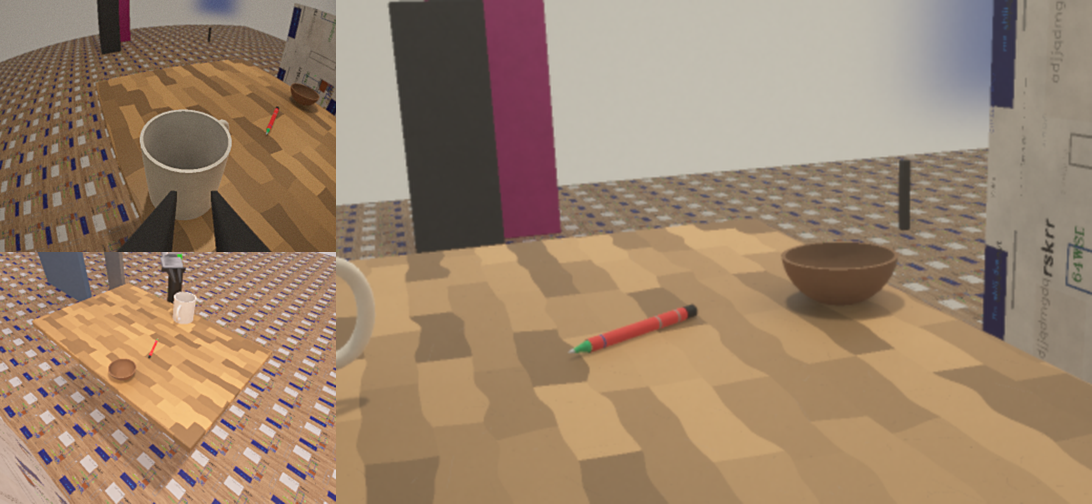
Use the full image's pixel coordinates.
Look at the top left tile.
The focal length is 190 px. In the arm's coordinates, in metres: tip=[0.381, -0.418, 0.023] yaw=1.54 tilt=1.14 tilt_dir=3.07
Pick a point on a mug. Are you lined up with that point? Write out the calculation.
Mug: pixel (186, 151)
Going straight down, the gripper lands at: (185, 247)
Error right in the image ≈ -0.002 m
Error up in the image ≈ 0.119 m
Image right, in the arm's axes = (cos(yaw), sin(yaw)) = (cos(1.54), sin(1.54)) = (0.031, 1.000)
Image up, in the arm's axes = (-sin(yaw), cos(yaw)) = (-1.000, 0.031)
Move = error right · image right + error up · image up = -0.002 · (0.031, 1.000) + 0.119 · (-1.000, 0.031) = (-0.119, 0.002) m
Target = tip + move = (0.381, -0.418) + (-0.119, 0.002) = (0.262, -0.416) m
Distance to move = √((-0.119)² + 0.002²) = 0.119 m
Lined up (within 0.02 m)? 0.119 ≥ 0.02, so no
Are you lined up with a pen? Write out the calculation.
Pen: pixel (269, 128)
Going straight down, the gripper lands at: (185, 247)
Error right in the image ≈ 0.153 m
Error up in the image ≈ 0.207 m
Image right, in the arm's axes = (cos(yaw), sin(yaw)) = (cos(1.54), sin(1.54)) = (0.031, 1.000)
Image up, in the arm's axes = (-sin(yaw), cos(yaw)) = (-1.000, 0.031)
Move = error right · image right + error up · image up = 0.153 · (0.031, 1.000) + 0.207 · (-1.000, 0.031) = (-0.202, 0.159) m
Target = tip + move = (0.381, -0.418) + (-0.202, 0.159) = (0.179, -0.259) m
Distance to move = √((-0.202)² + 0.159²) = 0.257 m
Lined up (within 0.02 m)? 0.257 ≥ 0.02, so no
